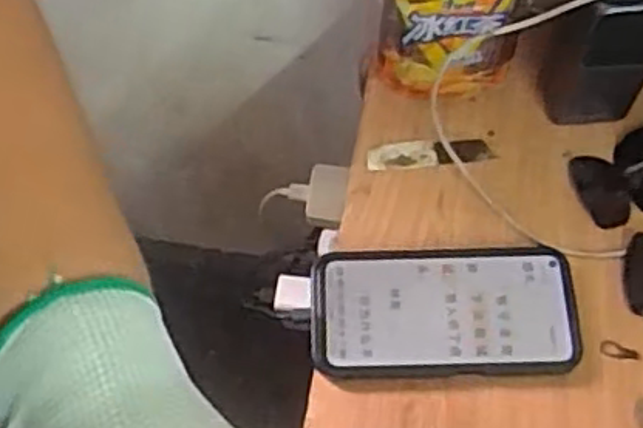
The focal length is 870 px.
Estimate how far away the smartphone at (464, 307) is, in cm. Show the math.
Edge pixels: (311, 318), (577, 310)
Actual span parallel to the image plane: about 16.8 cm
Span in pixels = sqrt((577 - 311)^2 + (318 - 310)^2) = 266 px
Distance from the camera = focal length * actual span / span in pixels = 870 * 16.8 / 266 = 54.9 cm
